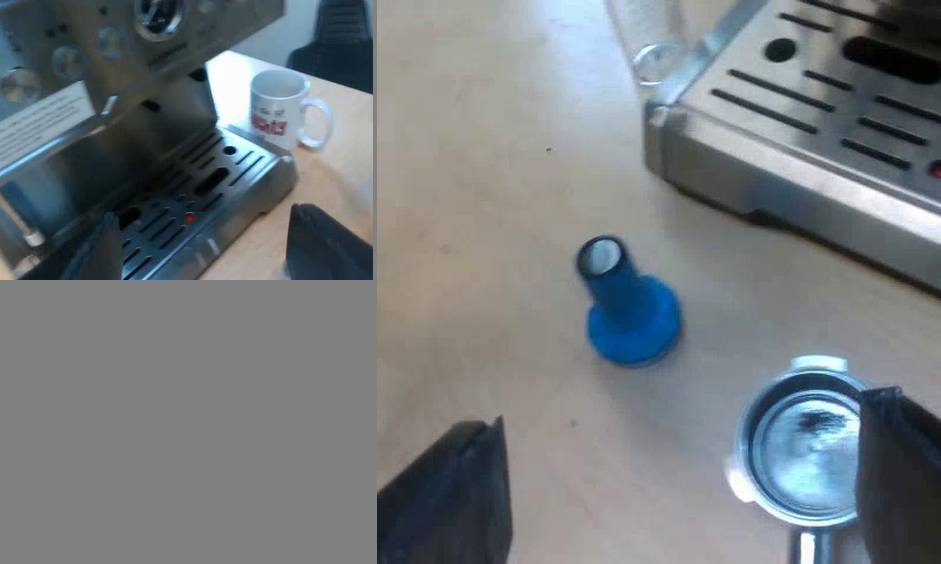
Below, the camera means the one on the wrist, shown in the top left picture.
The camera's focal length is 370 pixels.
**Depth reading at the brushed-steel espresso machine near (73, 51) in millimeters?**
210 mm.

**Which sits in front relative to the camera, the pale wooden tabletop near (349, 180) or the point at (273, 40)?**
The pale wooden tabletop near (349, 180).

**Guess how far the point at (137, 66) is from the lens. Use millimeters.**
247 mm.

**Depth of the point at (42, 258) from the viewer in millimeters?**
375 mm.

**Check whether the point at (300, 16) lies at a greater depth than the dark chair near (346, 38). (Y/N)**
Y.

